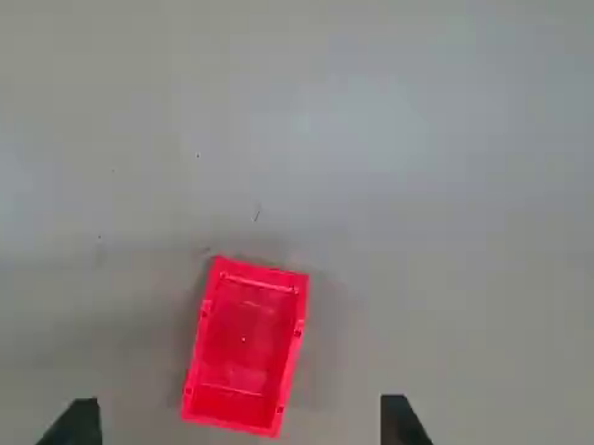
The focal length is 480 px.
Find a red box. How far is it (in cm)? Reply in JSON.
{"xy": [253, 305], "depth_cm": 56.9}
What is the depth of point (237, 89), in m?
0.561
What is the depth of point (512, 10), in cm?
55.0
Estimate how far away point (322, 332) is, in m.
0.590
